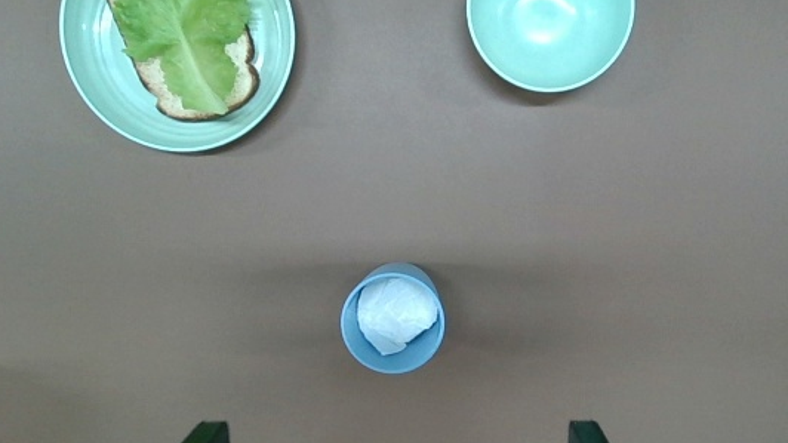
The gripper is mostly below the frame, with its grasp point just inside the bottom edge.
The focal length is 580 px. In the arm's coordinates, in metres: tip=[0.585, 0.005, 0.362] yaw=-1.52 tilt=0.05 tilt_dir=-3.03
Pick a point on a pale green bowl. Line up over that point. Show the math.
Pale green bowl: at (551, 3)
Going straight down, the gripper lands at: (425, 226)
Offset right in the picture ≈ 0.115 m
Offset up in the picture ≈ 0.195 m
Picture right, in the arm's axes = (cos(yaw), sin(yaw)) = (cos(-1.52), sin(-1.52)) = (0.051, -0.999)
Picture up, in the arm's axes = (-sin(yaw), cos(yaw)) = (0.999, 0.051)
Move = offset right * picture right + offset up * picture up = 0.115 * (0.051, -0.999) + 0.195 * (0.999, 0.051) = (0.201, -0.105) m
Target = tip + move = (0.585, 0.005) + (0.201, -0.105) = (0.786, -0.100) m
Distance to move = sqrt(0.201^2 + (-0.105)^2) = 0.227 m
Lined up before moving (within 0.02 m)? 0.227 >= 0.02, so no
